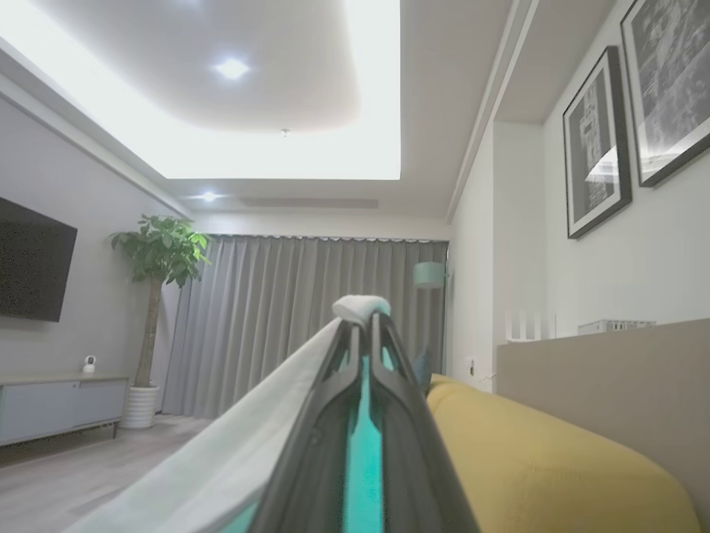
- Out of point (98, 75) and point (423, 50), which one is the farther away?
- That's point (98, 75).
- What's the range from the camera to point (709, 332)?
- Its depth is about 1.7 feet.
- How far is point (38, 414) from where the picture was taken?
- 7.1 feet or so.
